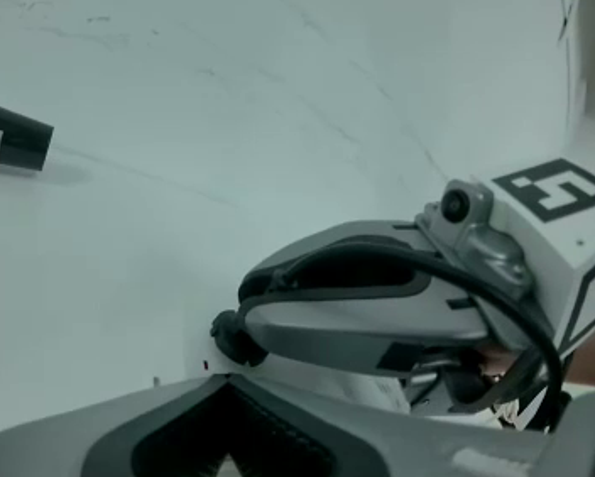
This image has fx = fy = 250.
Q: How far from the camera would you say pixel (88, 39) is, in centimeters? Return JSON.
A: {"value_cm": 19.0}
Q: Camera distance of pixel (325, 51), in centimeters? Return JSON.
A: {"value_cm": 35.9}
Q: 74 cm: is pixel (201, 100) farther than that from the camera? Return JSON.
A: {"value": false}
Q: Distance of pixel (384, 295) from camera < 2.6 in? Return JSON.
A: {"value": false}
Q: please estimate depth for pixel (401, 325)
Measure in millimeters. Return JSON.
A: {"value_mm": 94}
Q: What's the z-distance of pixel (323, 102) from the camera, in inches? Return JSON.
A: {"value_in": 16.1}
